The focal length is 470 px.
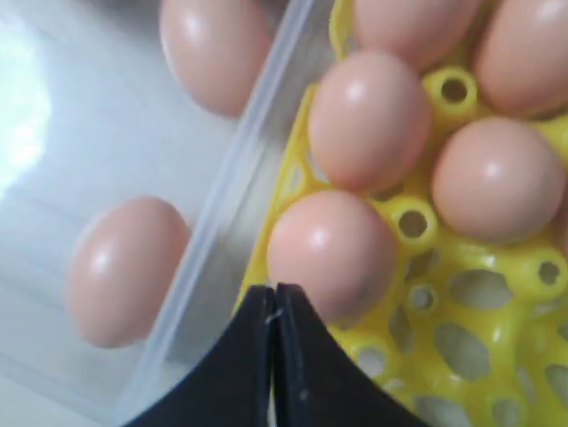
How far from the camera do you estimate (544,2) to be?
0.145m

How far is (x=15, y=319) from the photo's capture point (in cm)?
21.2

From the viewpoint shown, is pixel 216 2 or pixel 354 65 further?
pixel 216 2

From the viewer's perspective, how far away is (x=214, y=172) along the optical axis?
21.3 cm

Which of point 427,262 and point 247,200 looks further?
point 247,200

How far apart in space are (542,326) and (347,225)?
89 millimetres

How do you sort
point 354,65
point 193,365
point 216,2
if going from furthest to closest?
point 193,365
point 216,2
point 354,65

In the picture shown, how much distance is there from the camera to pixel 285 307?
0.336 ft

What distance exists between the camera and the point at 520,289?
0.540 feet

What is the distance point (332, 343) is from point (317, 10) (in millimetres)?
141

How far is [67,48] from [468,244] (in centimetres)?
19.1

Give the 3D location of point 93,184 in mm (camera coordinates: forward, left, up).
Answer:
(213, 86, 13)

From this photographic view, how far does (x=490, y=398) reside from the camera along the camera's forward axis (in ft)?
0.547

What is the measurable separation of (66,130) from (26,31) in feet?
0.164

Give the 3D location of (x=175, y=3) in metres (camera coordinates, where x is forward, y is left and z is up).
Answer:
(0.176, 0.041, 0.079)

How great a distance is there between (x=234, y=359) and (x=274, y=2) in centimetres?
16.1

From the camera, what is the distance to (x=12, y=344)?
0.211 metres

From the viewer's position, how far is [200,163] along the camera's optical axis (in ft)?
0.700

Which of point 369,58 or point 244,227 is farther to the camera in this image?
point 244,227

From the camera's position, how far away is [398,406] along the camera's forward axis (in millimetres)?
71

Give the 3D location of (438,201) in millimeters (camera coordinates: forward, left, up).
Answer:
(162, -53, 4)

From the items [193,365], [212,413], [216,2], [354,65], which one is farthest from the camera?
[193,365]

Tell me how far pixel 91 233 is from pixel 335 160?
0.095 m
